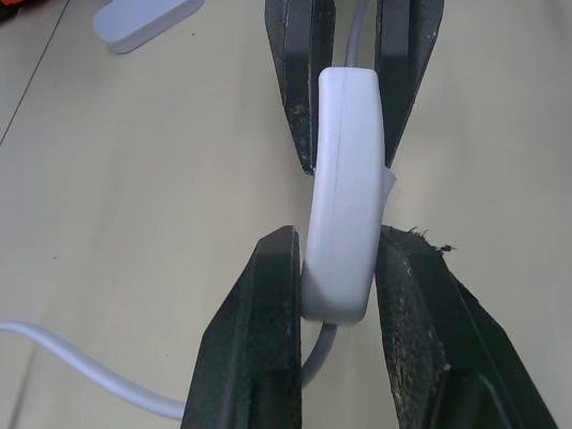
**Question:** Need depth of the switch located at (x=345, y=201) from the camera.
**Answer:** 8.0 cm

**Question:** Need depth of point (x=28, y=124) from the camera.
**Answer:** 28.3 cm

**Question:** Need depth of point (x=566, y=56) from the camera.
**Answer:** 17.8 cm

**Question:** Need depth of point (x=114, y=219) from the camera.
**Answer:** 22.2 cm

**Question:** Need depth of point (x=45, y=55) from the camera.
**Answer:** 31.0 cm

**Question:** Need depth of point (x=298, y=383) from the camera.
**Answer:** 6.4 cm

